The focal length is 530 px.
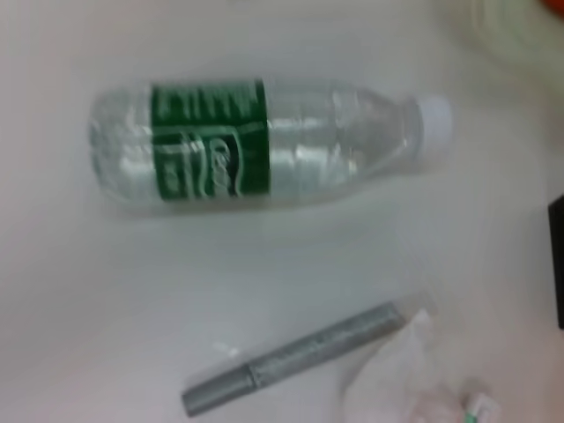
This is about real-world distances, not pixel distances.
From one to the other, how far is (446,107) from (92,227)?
19.3 centimetres

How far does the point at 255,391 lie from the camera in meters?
0.25

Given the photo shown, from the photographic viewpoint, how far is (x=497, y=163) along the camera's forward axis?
0.31 meters

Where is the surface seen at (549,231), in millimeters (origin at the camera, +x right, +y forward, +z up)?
(144, 297, -10)

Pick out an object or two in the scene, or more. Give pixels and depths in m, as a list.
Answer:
- bottle (264, 149): 0.246 m

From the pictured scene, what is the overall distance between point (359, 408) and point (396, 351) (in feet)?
0.11

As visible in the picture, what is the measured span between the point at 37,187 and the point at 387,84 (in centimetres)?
21.0

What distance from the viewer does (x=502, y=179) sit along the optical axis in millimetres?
308

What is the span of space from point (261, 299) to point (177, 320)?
43mm

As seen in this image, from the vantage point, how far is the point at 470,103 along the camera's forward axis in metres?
0.33

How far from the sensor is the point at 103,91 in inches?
12.39

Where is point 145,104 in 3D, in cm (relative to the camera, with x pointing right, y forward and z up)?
(-6.5, 24.6, 5.0)

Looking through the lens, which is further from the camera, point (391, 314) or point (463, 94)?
point (463, 94)

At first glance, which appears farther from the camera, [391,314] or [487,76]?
[487,76]

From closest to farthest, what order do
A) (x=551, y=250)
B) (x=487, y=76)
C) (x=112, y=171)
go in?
(x=112, y=171) < (x=551, y=250) < (x=487, y=76)

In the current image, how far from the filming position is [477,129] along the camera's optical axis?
319 mm

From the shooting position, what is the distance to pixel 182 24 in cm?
33.7

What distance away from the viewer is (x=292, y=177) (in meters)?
0.26
